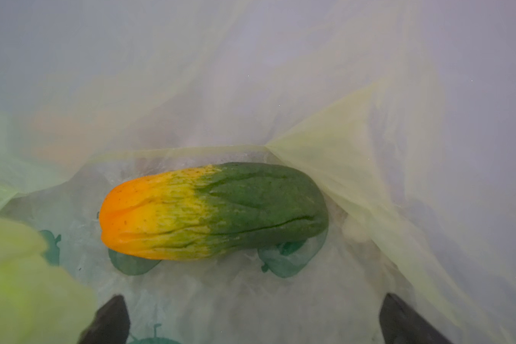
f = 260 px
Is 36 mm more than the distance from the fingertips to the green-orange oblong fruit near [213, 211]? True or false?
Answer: False
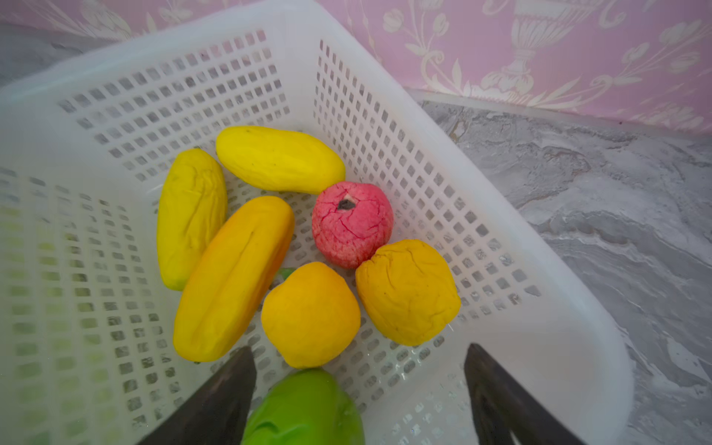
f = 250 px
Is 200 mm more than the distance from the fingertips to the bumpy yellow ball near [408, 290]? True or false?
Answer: True
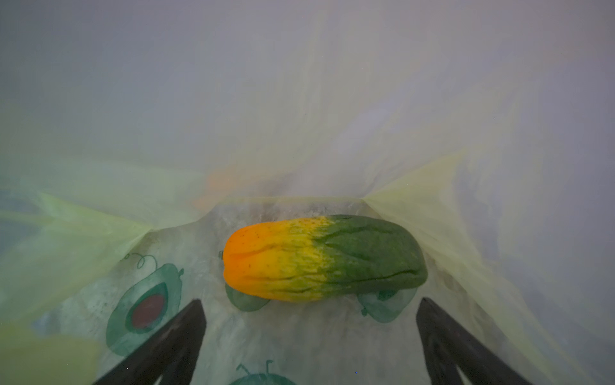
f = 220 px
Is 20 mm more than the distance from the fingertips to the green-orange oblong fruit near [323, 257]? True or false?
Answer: False
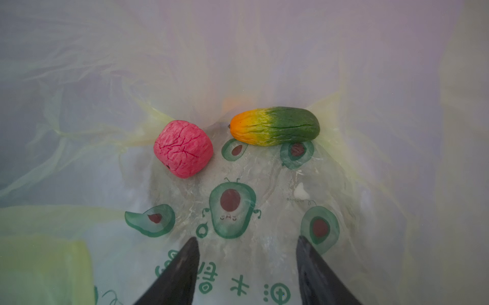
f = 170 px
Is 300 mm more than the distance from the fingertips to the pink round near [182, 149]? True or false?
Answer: True
